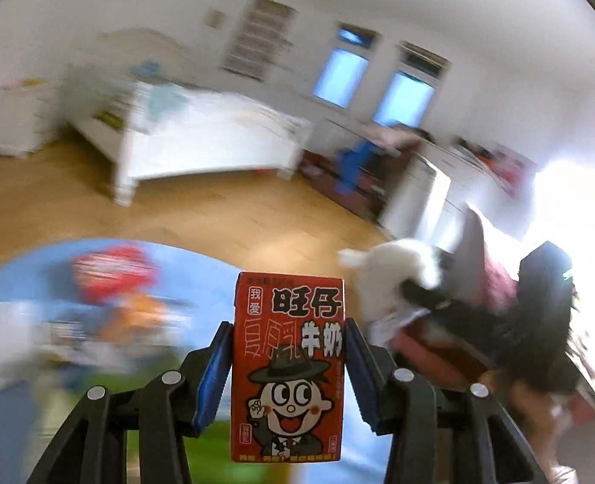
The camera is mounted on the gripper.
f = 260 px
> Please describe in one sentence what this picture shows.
A gripper with black and blue fingers holds a red carton with a cartoon face in front of a blurred room containing a table, a white bed and a wooden floor.
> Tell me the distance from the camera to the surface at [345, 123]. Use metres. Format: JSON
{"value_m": 3.31}
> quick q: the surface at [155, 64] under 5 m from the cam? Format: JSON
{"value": true}
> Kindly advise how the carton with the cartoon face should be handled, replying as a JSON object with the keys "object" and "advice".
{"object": "carton with the cartoon face", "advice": "Grip it gently by its sides, keep it upright and avoid squeezing it, so that it is not crushed and does not leak."}
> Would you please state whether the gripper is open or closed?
Closed around an object.
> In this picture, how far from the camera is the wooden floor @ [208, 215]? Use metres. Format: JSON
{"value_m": 1.58}
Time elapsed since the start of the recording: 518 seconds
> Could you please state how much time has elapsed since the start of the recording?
The elapsed time is 518 seconds.
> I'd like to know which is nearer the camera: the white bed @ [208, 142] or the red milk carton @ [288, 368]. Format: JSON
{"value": "red milk carton"}
